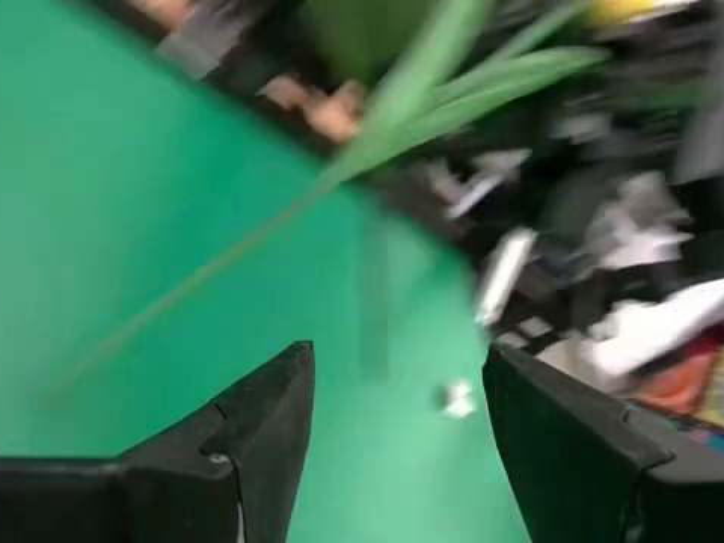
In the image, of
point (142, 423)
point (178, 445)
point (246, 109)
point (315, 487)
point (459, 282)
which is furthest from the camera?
point (459, 282)

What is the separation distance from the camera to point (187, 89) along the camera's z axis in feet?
1.485

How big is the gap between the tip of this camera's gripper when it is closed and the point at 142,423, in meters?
0.181

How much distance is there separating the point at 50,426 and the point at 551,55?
10.67 inches

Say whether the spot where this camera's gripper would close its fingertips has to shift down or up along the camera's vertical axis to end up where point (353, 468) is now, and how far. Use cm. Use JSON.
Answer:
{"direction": "down", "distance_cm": 10.7}

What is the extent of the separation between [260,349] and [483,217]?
1.404 ft

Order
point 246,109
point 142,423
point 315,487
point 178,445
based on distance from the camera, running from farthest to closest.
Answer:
point 246,109 > point 315,487 > point 142,423 > point 178,445

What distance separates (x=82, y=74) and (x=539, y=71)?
33.6 centimetres

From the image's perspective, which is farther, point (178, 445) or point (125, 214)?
point (125, 214)

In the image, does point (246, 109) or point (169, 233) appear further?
point (246, 109)

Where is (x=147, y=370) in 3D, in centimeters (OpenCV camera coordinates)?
(-11.6, 5.3, 25.7)

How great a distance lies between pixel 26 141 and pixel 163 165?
0.304 ft

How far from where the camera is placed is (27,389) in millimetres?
212

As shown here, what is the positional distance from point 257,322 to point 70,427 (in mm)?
139

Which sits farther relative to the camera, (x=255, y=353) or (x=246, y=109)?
(x=246, y=109)

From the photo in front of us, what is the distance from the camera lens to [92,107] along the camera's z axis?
0.351m

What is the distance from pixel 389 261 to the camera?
0.517m

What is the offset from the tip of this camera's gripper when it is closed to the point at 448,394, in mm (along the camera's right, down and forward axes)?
(71, 90, 329)

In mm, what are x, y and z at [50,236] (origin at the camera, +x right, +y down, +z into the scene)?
(-175, -20, 266)

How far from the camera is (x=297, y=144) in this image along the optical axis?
534 mm

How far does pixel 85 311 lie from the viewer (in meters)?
0.252

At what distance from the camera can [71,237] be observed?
274 millimetres

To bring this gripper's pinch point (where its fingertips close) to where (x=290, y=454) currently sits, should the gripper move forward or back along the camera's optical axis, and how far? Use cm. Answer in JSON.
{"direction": "back", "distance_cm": 2.2}

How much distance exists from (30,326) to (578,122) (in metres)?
0.272

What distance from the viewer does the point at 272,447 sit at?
0.074m

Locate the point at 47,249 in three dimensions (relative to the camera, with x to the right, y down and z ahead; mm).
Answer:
(-172, -12, 259)

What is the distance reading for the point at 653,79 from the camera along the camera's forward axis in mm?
202
